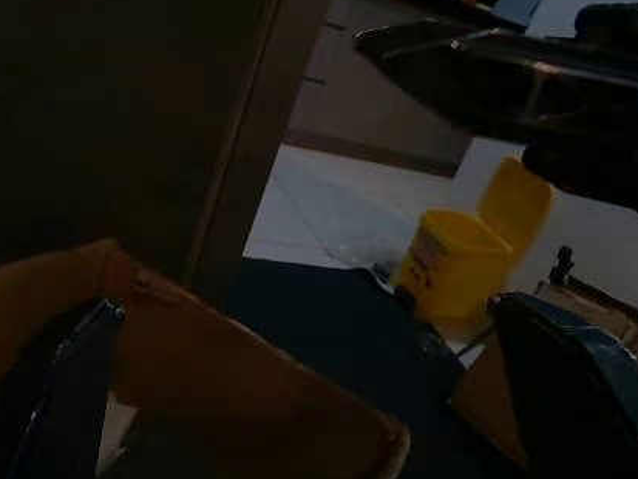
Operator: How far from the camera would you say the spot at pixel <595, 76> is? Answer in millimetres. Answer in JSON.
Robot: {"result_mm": 164}
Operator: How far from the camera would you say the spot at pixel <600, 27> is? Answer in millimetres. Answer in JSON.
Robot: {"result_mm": 193}
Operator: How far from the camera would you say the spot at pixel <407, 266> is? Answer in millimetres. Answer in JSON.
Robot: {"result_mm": 1722}
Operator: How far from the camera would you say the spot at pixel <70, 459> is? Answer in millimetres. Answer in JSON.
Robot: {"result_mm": 82}
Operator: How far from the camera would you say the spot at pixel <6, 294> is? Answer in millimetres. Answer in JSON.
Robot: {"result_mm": 428}
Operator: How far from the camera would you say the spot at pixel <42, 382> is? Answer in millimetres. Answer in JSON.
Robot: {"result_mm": 75}
